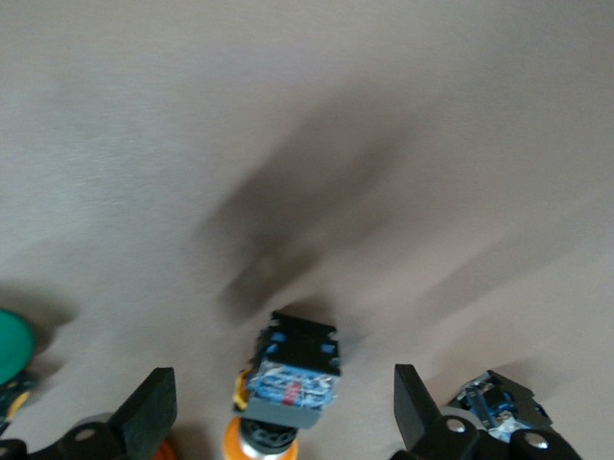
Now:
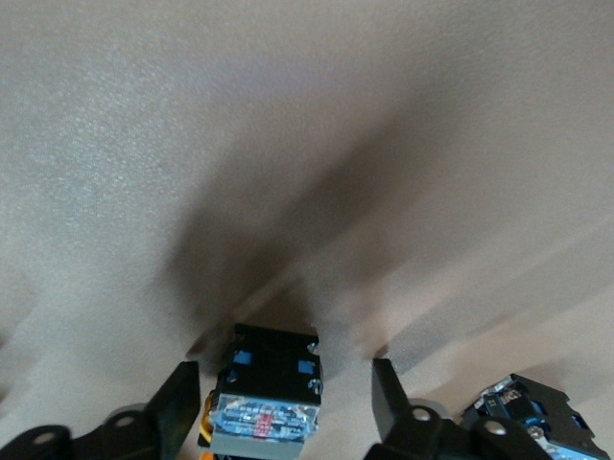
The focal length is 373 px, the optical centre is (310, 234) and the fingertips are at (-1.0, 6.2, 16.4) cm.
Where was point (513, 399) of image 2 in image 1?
[489, 389]
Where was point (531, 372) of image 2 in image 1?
[504, 369]
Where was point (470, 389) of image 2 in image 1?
[454, 383]
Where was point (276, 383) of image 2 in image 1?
[306, 357]
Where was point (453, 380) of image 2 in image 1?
[440, 374]
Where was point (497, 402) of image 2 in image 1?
[476, 393]
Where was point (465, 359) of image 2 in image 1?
[451, 356]
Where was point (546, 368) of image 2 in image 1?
[516, 366]
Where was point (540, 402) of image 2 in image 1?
[510, 392]
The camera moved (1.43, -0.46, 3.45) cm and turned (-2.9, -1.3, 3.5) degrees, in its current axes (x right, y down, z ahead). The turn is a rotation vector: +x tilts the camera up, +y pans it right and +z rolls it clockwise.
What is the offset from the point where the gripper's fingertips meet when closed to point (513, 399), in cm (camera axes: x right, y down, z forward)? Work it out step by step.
Match in image 1: (489, 389)
Lens distortion: small
Without the rotation = (489, 389) rotated by (2.9, 1.3, -3.5) degrees = (505, 358)
Shift in y = 358 - 399 = -41 px
Pixels from centre = 358 - 234 = 124 px
Depth = (focal length * move down - pixels from centre * move ahead) / shift = (373 * (-0.46) - 124 * 3.45) / (-41) = (-171.58 - 427.8) / (-41) = -599.38 / (-41) = 14.6 cm
Right of the camera ~ 8.1 cm
Down from the camera ~ 6.5 cm
From the fingertips = (right, down, depth) - fingertips = (8.1, 6.5, 14.6) - (-1.0, 6.2, 16.4) = (9.1, 0.3, -1.8) cm
Between the fingers? no
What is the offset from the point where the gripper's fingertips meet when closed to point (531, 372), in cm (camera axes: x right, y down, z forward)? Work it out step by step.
Match in image 1: (504, 369)
Lens distortion: small
Without the rotation = (504, 369) rotated by (2.9, 1.3, -3.5) degrees = (519, 337)
Shift in y = 337 - 372 = -35 px
Pixels from centre = 337 - 234 = 103 px
Depth = (focal length * move down - pixels from centre * move ahead) / shift = (373 * (-0.46) - 103 * 3.45) / (-35) = (-171.58 - 355.35) / (-35) = -526.93 / (-35) = 15.1 cm
Right of the camera = (x - centre x) * depth / focal length = (531 - 310) * 15.1 / 373 = 8.9 cm
Down from the camera = (y - centre y) * depth / focal length = (372 - 234) * 15.1 / 373 = 5.6 cm
From the fingertips = (right, down, depth) - fingertips = (8.9, 5.6, 15.1) - (-1.0, 6.2, 16.4) = (9.9, -0.6, -1.3) cm
Between the fingers? no
